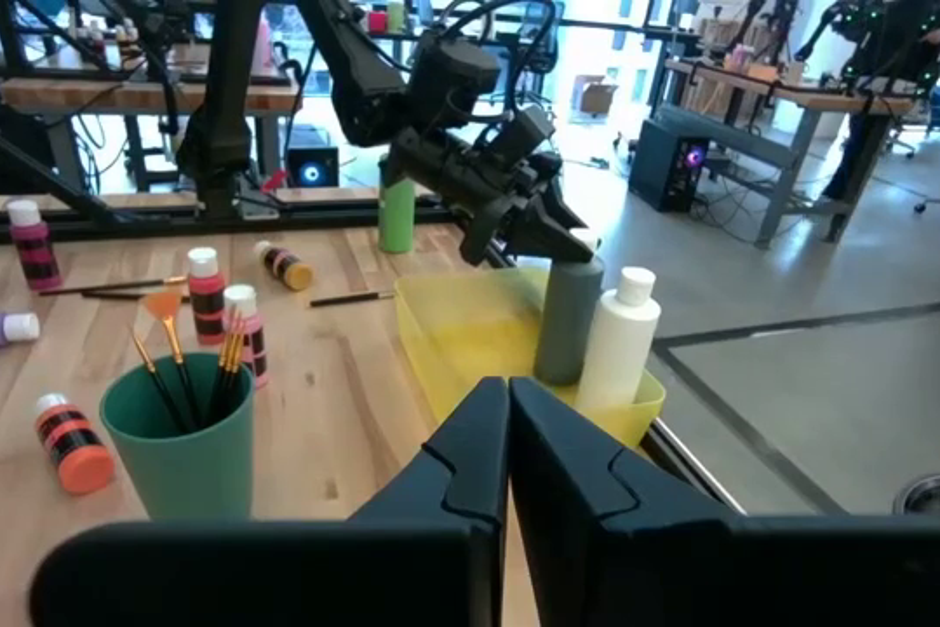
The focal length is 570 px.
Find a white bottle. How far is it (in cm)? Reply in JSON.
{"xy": [629, 312], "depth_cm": 45.1}
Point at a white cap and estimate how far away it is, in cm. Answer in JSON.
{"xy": [636, 279], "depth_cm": 44.7}
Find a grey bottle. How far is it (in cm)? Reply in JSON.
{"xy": [575, 288], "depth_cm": 52.1}
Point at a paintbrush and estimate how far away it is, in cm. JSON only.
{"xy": [148, 364], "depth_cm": 36.4}
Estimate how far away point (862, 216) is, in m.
3.750
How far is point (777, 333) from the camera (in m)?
2.377
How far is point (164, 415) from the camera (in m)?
0.372
